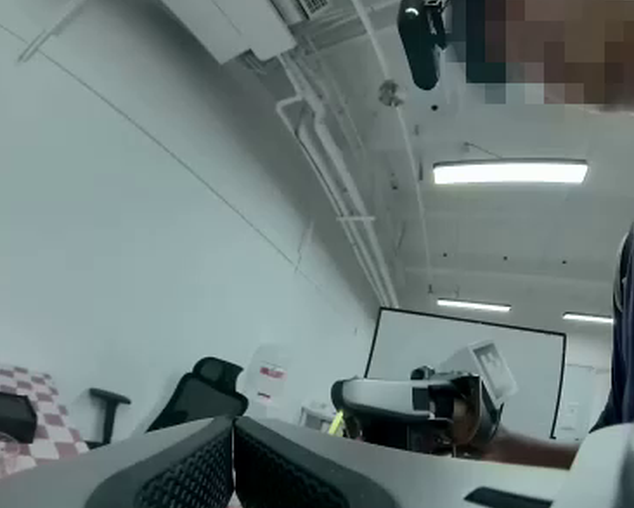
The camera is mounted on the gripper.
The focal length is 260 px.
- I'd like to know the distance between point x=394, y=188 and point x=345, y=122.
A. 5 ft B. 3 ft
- A
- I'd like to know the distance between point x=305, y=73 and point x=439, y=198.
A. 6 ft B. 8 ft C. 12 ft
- B
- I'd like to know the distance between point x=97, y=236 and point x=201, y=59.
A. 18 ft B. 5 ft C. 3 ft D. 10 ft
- B
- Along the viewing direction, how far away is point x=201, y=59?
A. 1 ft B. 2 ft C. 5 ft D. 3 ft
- C
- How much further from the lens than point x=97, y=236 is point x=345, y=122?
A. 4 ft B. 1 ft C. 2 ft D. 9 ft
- A
